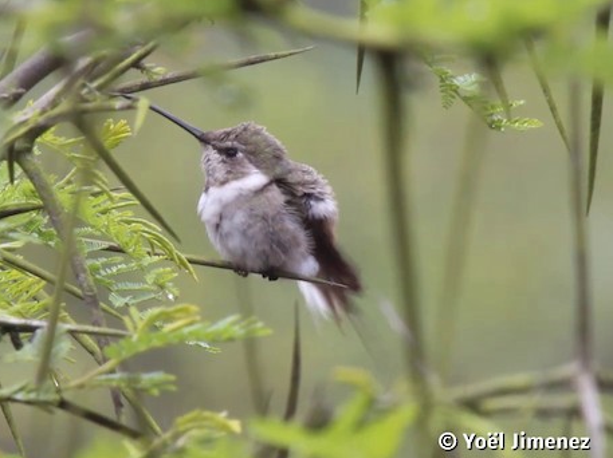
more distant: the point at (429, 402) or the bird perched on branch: the bird perched on branch
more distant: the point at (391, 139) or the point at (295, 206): the point at (295, 206)
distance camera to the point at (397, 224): 22.3 cm
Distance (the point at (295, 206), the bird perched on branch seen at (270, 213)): 0.6 cm
